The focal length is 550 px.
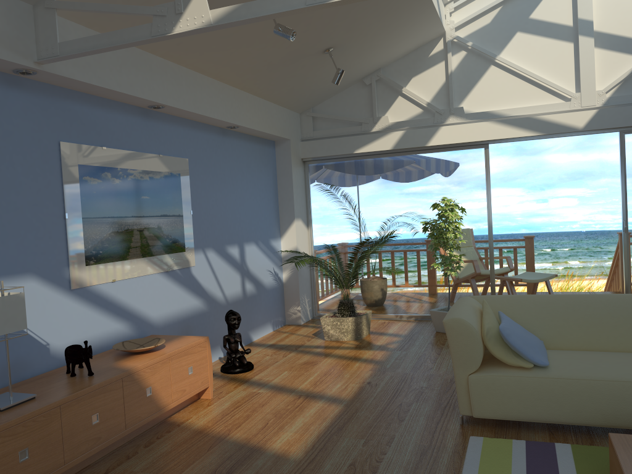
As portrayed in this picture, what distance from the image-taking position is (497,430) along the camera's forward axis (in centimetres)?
314

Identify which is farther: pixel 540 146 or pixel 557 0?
pixel 540 146

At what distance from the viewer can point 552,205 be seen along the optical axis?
1190 cm

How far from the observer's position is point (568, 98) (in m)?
5.75

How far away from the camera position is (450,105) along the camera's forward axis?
611 centimetres

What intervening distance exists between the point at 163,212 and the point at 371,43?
276 cm

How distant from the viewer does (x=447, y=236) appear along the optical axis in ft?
18.0

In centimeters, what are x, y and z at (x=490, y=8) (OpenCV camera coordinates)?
(190, -249, 596)

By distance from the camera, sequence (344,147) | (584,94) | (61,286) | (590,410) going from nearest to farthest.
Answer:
1. (590,410)
2. (61,286)
3. (584,94)
4. (344,147)

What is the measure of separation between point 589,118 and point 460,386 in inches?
146

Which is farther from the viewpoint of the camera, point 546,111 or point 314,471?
point 546,111

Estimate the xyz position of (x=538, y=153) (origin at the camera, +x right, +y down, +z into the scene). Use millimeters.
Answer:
(4851, -1810, 11933)

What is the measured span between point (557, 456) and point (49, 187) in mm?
3235

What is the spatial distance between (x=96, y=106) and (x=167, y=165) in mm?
838

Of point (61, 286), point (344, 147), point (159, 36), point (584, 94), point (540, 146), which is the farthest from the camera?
point (540, 146)

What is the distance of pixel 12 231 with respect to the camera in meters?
3.10

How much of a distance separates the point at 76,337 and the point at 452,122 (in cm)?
444

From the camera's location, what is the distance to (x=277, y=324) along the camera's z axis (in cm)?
637

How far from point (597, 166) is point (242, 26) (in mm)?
9776

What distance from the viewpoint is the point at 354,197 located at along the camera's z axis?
21.8 ft

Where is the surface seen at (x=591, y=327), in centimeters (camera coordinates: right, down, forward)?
(176, 58, 351)

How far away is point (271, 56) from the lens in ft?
16.1

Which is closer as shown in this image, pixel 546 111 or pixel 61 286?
pixel 61 286
